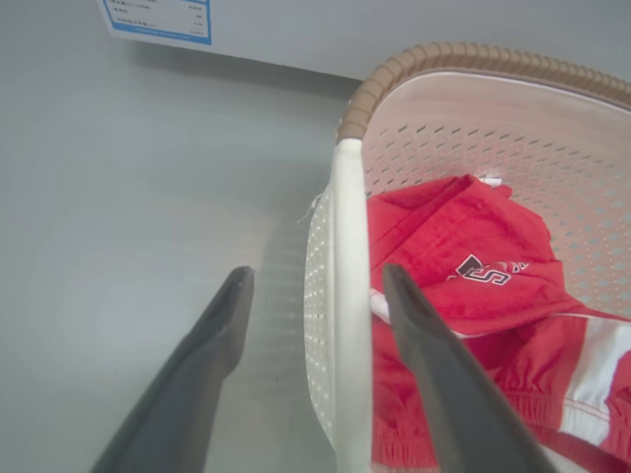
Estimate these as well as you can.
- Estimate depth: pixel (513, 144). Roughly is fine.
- 9 inches
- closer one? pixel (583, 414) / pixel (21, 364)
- pixel (583, 414)
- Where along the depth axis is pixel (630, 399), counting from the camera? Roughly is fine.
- 6 inches
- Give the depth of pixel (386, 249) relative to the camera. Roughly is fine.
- 9 inches
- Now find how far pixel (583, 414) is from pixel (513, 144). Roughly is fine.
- 7 inches
